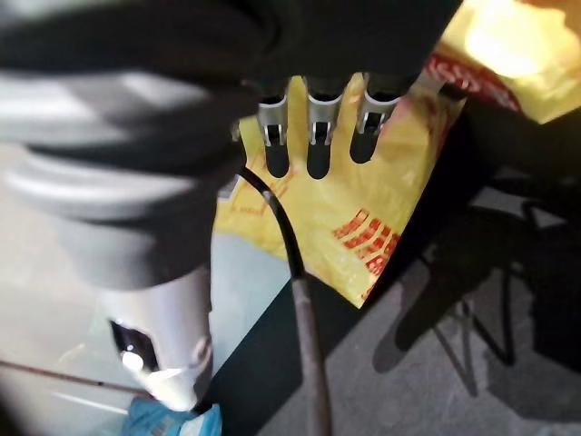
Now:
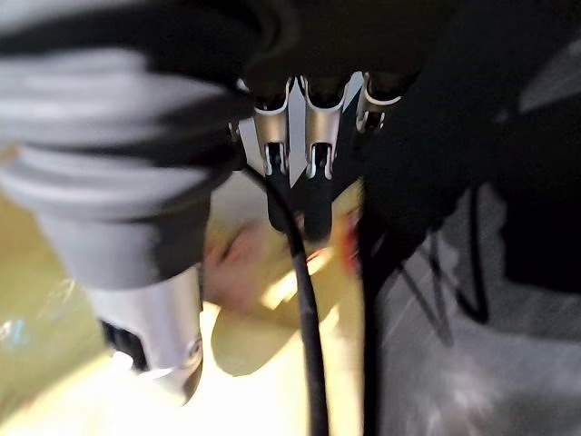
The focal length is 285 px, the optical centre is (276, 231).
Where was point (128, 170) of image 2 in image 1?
moved
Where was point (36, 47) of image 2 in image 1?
on the gripper
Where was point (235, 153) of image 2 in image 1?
on the gripper
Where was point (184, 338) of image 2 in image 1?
on the gripper
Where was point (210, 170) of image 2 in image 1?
on the gripper
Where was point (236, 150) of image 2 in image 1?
on the gripper
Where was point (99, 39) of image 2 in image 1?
on the gripper
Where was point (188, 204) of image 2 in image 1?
on the gripper
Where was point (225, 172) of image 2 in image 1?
on the gripper
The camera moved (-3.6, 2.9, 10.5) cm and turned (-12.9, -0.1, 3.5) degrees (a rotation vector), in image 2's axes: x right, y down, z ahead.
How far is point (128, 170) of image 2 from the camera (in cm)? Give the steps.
In image 1: it moved, so can't triangulate
Estimated depth ≈ 5.0 cm
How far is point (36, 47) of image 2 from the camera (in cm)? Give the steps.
In image 1: it moves with the camera, so can't triangulate
Estimated depth ≈ 3.9 cm
